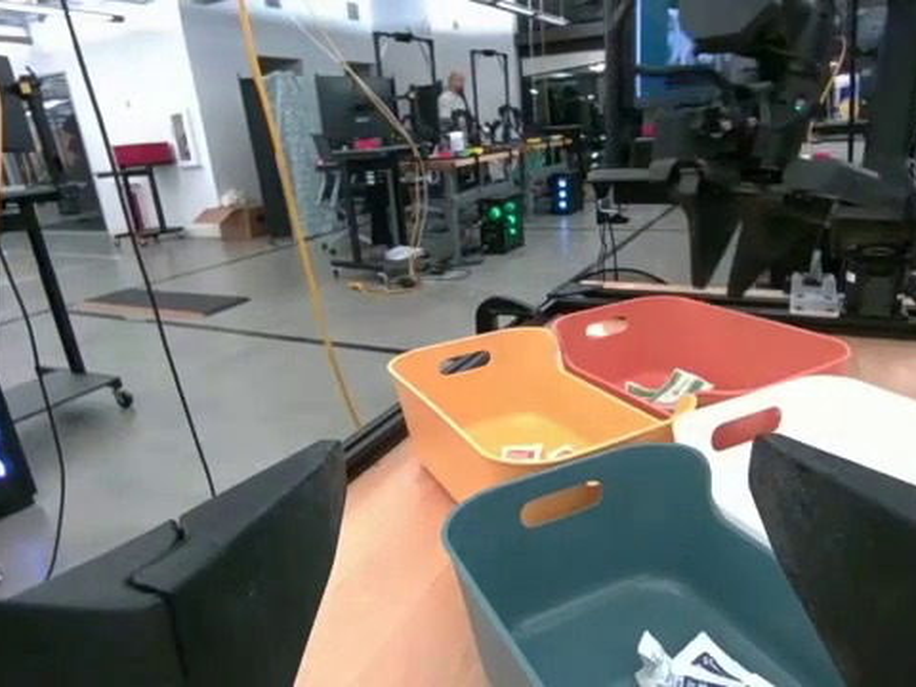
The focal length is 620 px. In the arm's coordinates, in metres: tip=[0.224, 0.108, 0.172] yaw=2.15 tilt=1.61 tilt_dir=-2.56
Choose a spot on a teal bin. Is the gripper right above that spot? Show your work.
Teal bin: pixel (640, 563)
Spot straight below the gripper: below the image
Offset right in the image: about 0.062 m
Offset up in the image: about 0.190 m
Image right, in the arm's axes = (cos(yaw), sin(yaw)) = (cos(2.15), sin(2.15)) = (-0.547, 0.837)
Image up, in the arm's axes = (-sin(yaw), cos(yaw)) = (-0.837, -0.547)
Move = offset right * image right + offset up * image up = 0.062 * (-0.547, 0.837) + 0.190 * (-0.837, -0.547) = (-0.193, -0.052) m
Target = tip + move = (0.224, 0.108) + (-0.193, -0.052) = (0.031, 0.056) m
Distance to move = sqrt((-0.193)^2 + (-0.052)^2) = 0.200 m
Lined up (within 0.02 m)? 0.200 >= 0.02, so no
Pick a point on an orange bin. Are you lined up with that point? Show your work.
Orange bin: pixel (512, 401)
Spot straight below the gripper: below the image
Offset right in the image: about -0.001 m
Offset up in the image: about 0.404 m
Image right, in the arm's axes = (cos(yaw), sin(yaw)) = (cos(2.15), sin(2.15)) = (-0.547, 0.837)
Image up, in the arm's axes = (-sin(yaw), cos(yaw)) = (-0.837, -0.547)
Move = offset right * image right + offset up * image up = -0.001 * (-0.547, 0.837) + 0.404 * (-0.837, -0.547) = (-0.338, -0.222) m
Target = tip + move = (0.224, 0.108) + (-0.338, -0.222) = (-0.114, -0.114) m
Distance to move = sqrt((-0.338)^2 + (-0.222)^2) = 0.404 m
Lined up (within 0.02 m)? 0.404 >= 0.02, so no
